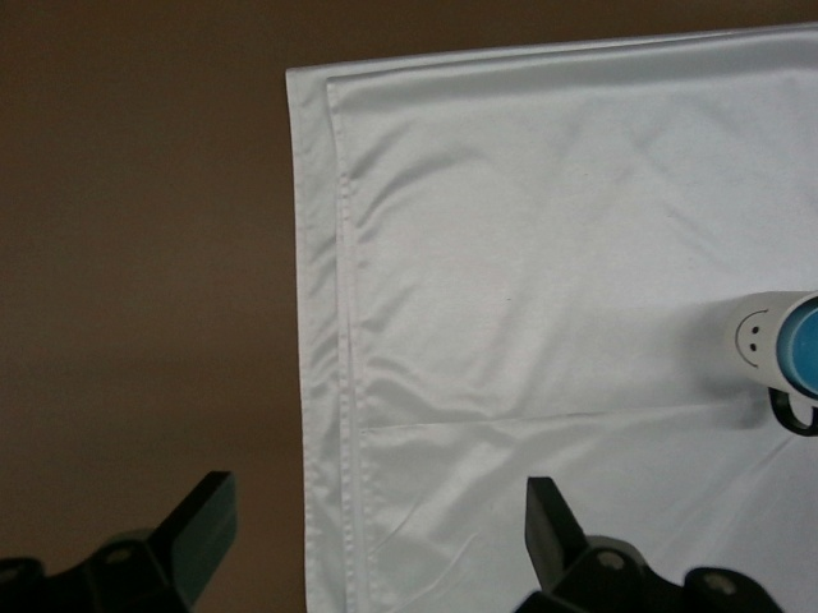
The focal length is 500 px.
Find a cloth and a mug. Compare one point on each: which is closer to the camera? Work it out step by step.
Cloth: at (537, 256), depth ≈ 48.7 cm
Mug: at (757, 336), depth ≈ 41.1 cm
Compare the depths: 41.1 < 48.7
Closer: mug
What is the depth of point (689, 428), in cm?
47.9
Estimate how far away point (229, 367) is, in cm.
53.1
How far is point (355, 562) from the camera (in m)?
0.523
